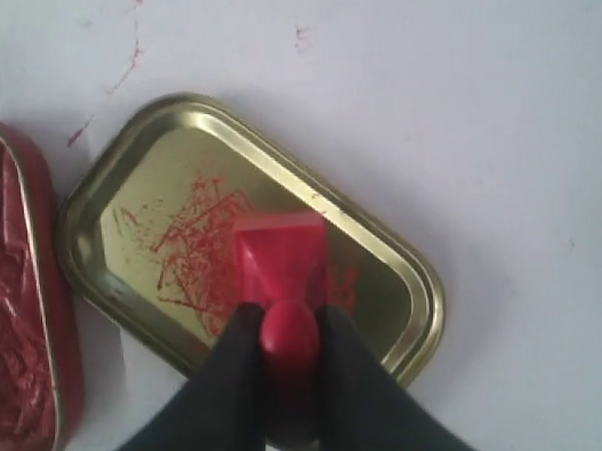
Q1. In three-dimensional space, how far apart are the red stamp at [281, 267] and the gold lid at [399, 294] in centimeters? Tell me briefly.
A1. About 10.0 cm.

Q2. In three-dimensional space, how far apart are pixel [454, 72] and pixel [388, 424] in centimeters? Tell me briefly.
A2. About 16.0 cm.

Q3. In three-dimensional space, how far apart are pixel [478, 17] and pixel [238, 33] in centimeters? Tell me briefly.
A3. About 8.8 cm.

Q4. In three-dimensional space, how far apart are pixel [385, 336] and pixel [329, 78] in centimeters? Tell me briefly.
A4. About 9.8 cm.

